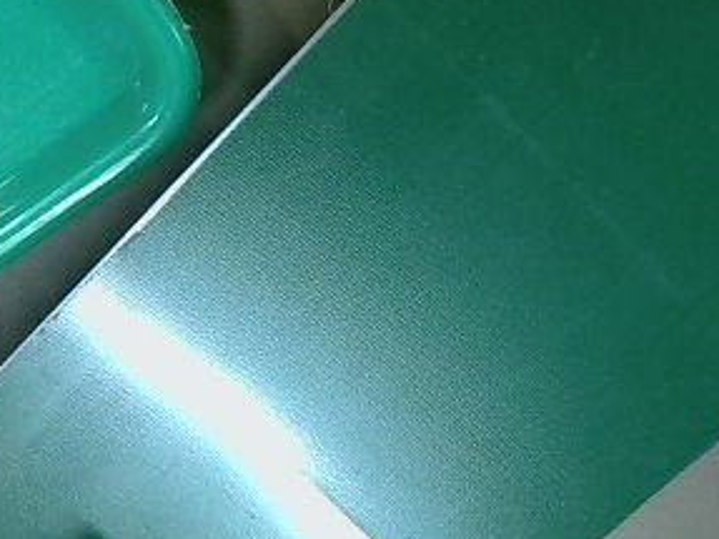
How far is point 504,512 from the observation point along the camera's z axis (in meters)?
0.315

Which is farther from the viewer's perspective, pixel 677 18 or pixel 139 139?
pixel 139 139

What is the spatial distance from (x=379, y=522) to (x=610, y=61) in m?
0.138

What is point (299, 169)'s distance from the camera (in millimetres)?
298

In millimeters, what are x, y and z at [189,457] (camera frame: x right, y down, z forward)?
(-46, 51, 321)

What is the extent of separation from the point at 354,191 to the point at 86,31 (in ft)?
0.371

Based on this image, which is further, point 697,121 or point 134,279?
point 134,279

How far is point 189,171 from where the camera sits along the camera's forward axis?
0.301m

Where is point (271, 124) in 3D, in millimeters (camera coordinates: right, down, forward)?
(-22, -36, 295)

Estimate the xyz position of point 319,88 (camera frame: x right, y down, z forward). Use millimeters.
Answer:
(-10, -45, 292)

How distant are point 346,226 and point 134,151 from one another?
7.8 centimetres

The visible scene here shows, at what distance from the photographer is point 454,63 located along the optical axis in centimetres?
28.7

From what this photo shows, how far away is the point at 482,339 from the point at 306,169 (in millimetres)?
63

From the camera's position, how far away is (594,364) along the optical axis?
11.88 inches

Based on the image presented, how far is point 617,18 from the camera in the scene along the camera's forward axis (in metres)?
0.279

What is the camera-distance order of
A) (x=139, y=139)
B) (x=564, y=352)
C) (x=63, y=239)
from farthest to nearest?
(x=63, y=239), (x=139, y=139), (x=564, y=352)

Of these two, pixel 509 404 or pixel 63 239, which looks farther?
pixel 63 239

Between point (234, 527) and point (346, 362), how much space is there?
0.058 metres

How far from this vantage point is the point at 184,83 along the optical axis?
0.338 meters

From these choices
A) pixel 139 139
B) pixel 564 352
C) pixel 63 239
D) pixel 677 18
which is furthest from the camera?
pixel 63 239

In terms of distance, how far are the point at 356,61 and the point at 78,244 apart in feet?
0.441

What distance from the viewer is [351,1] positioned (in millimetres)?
286

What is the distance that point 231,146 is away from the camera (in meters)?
0.298
